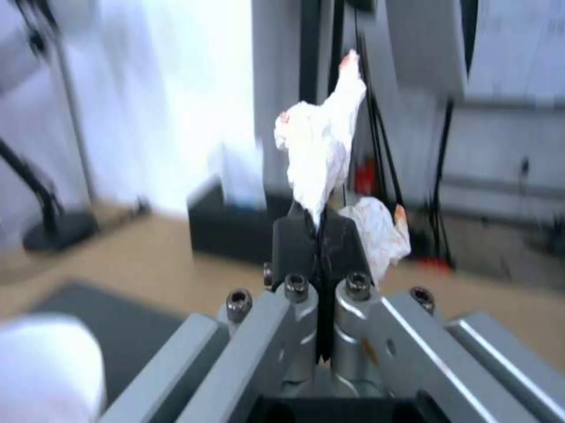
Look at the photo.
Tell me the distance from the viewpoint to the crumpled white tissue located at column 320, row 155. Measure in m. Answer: 0.118 meters.
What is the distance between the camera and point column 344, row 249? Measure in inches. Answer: 4.3 inches.
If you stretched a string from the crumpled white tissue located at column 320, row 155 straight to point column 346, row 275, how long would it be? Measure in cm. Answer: 3.9 centimeters.
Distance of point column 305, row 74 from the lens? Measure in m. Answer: 0.693 meters.
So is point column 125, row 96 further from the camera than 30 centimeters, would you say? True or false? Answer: True.
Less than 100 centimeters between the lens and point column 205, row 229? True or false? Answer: True.
